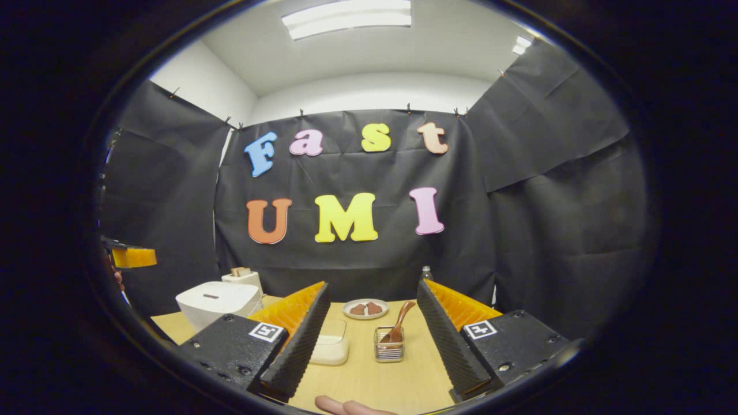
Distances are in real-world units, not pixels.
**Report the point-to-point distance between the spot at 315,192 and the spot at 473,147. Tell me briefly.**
Around 1.142m.

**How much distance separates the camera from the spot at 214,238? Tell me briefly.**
0.816m from the camera.

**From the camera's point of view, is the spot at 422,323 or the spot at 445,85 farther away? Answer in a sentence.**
It's the spot at 445,85.

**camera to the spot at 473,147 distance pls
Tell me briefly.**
Somewhere near 1.100m.

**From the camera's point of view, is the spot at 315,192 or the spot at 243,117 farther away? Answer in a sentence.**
I'd go with the spot at 243,117.

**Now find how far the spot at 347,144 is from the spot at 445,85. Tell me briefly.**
Around 1.656m.

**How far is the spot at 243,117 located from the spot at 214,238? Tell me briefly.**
Approximately 1.842m.

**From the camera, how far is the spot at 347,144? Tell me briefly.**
1.154m from the camera.

